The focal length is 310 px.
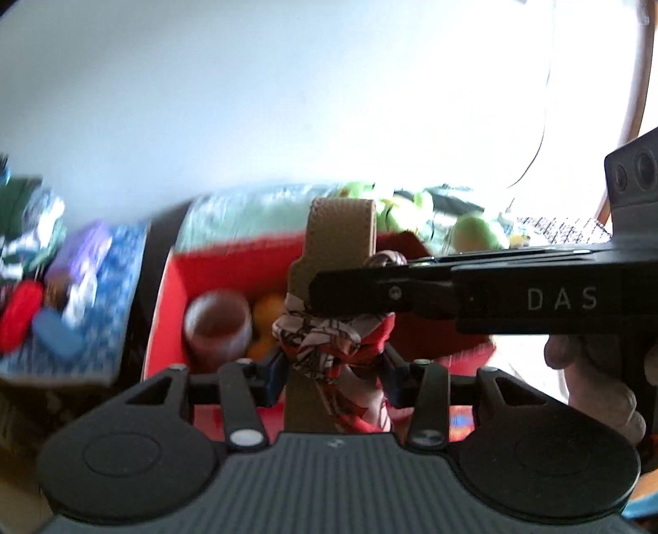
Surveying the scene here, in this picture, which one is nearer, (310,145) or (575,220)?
(310,145)

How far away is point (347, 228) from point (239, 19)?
0.63m

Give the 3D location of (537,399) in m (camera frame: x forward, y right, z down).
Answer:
(0.068, 0.060, 0.038)

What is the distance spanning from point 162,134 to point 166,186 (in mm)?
136

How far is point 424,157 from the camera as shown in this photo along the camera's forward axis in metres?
0.78

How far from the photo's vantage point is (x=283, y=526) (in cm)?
3.4

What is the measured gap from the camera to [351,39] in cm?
54.9

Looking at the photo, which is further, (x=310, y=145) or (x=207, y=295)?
(x=310, y=145)

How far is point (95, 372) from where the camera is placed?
1.118 feet

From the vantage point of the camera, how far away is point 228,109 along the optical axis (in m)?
0.60

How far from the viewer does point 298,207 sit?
669 millimetres

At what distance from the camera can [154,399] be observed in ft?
0.25

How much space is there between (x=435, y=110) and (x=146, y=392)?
0.83 metres

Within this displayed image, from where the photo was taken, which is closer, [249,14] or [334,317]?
[334,317]

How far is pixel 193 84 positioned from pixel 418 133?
0.56 meters

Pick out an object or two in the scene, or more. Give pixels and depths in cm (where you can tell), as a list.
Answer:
- blue case (55,336)
- red container (180,320): 33.5 cm
- tan leather strap (330,237)
- red case (18,320)
- pink cup (218,325): 39.9 cm
- blue patterned cloth (105,287): 47.0 cm

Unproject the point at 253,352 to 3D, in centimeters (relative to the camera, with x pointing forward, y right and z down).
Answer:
(33.8, -8.7, 9.8)

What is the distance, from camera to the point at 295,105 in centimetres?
63.2
